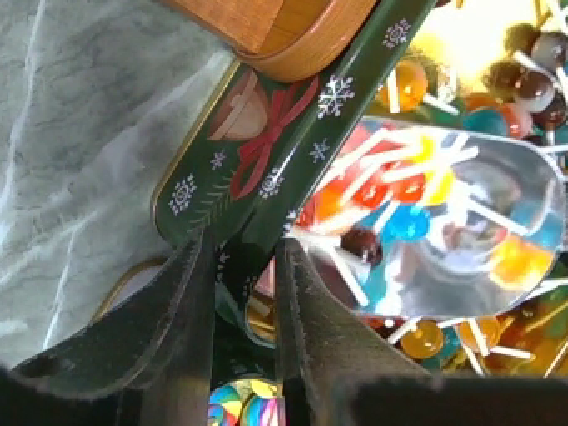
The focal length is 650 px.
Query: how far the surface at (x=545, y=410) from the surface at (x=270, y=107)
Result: The straight-line distance between the surface at (x=545, y=410) and the surface at (x=270, y=107) is 13.1 cm.
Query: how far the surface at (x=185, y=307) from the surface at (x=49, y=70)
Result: The straight-line distance between the surface at (x=185, y=307) and the surface at (x=49, y=70) is 8.5 cm.
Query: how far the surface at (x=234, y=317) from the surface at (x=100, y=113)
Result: The straight-line distance between the surface at (x=234, y=317) and the surface at (x=100, y=113) is 6.3 cm.
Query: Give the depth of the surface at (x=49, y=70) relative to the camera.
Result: From where the picture was taken, the surface at (x=49, y=70) is about 15.5 cm away.
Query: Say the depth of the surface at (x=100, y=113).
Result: In this image, the depth of the surface at (x=100, y=113) is roughly 16.7 cm.
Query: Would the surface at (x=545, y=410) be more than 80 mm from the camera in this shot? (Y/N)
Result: N.
